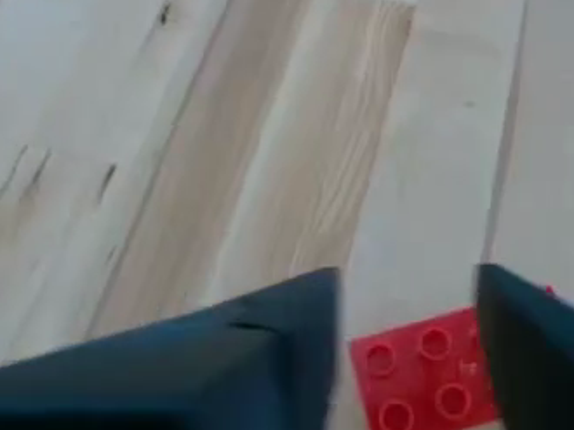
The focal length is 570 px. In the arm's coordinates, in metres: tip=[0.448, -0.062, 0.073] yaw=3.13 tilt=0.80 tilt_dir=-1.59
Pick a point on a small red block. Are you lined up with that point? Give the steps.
Small red block: at (425, 380)
Spot straight below the gripper: (393, 346)
Offset right in the image ≈ 0.008 m
Offset up in the image ≈ -0.009 m
Image right, in the arm's axes = (cos(yaw), sin(yaw)) = (cos(3.13), sin(3.13)) = (-1.000, 0.012)
Image up, in the arm's axes = (-sin(yaw), cos(yaw)) = (-0.012, -1.000)
Move = offset right × image right + offset up × image up = 0.008 × (-1.000, 0.012) + (-0.009) × (-0.012, -1.000) = (-0.008, 0.009) m
Goal = tip + move = (0.448, -0.062) + (-0.008, 0.009) = (0.440, -0.053) m
Distance to move = √((-0.008)² + 0.009²) = 0.012 m
Lined up (within 0.02 m)? 0.012 < 0.02, so yes
